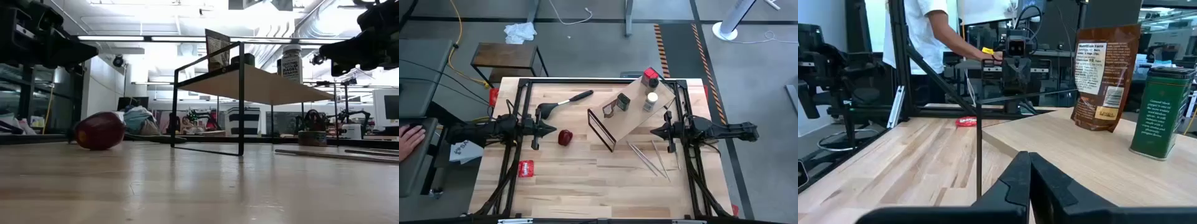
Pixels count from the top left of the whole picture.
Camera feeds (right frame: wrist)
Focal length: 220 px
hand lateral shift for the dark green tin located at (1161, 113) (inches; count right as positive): 5.8
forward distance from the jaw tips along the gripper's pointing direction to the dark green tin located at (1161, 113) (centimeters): 12.1
